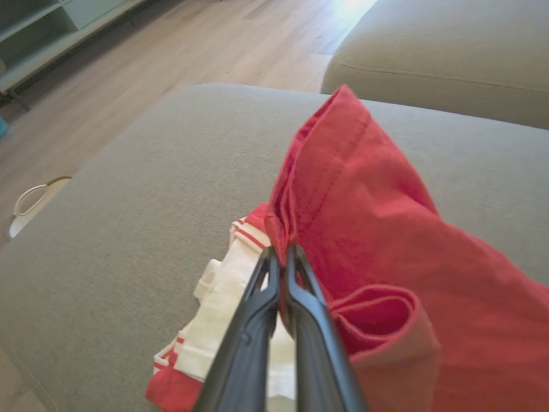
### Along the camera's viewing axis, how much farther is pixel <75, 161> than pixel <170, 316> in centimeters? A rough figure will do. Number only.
116

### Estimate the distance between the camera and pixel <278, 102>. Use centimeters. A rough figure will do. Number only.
45

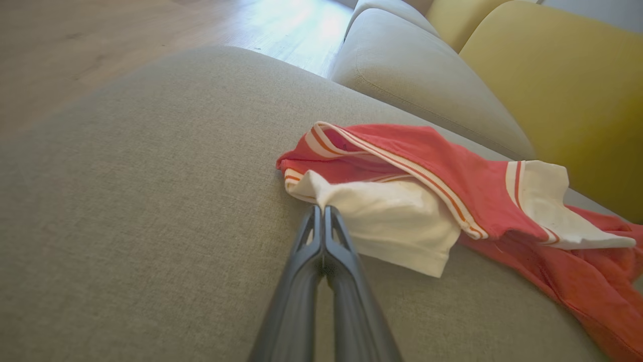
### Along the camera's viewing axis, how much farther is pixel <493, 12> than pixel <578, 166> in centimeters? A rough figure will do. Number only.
61

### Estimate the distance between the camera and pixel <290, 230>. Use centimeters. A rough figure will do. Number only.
17

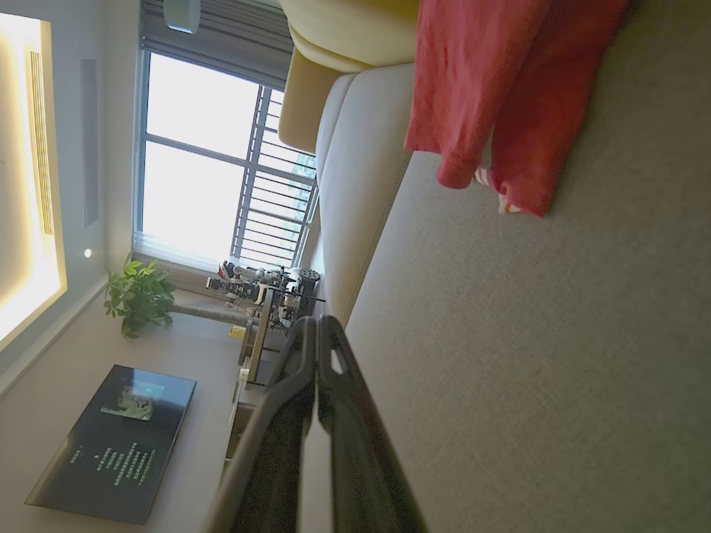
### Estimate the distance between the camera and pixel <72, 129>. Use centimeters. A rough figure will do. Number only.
296

